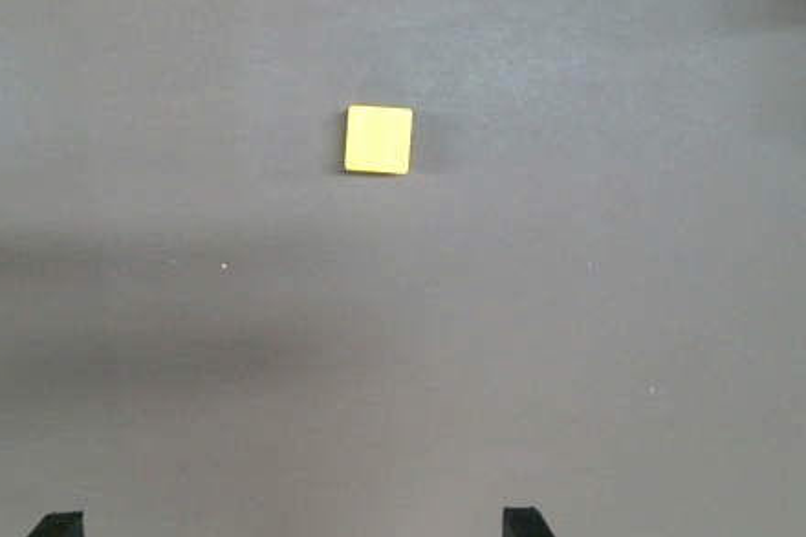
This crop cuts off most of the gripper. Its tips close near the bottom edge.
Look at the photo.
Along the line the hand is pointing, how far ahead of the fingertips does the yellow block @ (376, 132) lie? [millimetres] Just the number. 415
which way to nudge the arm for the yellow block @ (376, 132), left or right right
